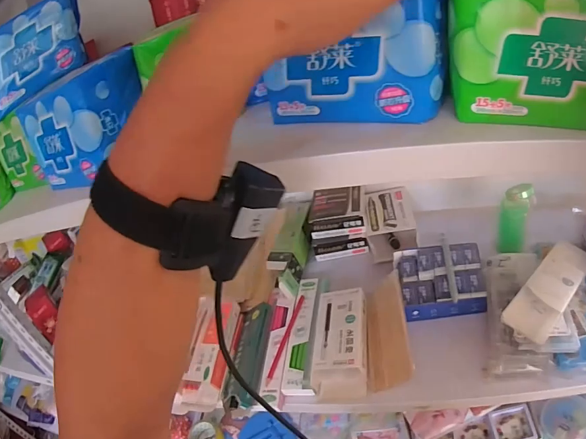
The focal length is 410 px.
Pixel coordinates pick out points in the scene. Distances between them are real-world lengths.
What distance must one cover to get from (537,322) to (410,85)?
360mm

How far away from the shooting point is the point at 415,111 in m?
0.277

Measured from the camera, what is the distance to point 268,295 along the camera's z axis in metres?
0.705

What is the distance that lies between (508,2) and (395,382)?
0.468 meters

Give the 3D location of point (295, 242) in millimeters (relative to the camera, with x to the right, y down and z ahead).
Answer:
(5, 41, 737)

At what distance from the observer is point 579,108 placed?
0.717 feet

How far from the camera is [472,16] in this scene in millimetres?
220

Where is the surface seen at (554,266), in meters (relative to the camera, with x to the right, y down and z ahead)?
(0.375, 0.064, 0.499)

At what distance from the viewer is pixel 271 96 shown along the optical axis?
330 mm

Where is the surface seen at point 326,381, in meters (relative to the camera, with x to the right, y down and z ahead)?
(0.039, 0.225, 0.538)

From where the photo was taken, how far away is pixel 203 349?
1.972 ft

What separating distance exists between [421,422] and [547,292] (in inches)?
17.18

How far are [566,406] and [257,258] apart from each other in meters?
0.685

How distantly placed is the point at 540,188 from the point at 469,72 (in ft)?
1.975

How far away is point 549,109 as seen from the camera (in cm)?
22.9

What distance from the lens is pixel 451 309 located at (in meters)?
0.557

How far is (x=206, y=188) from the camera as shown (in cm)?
20.5
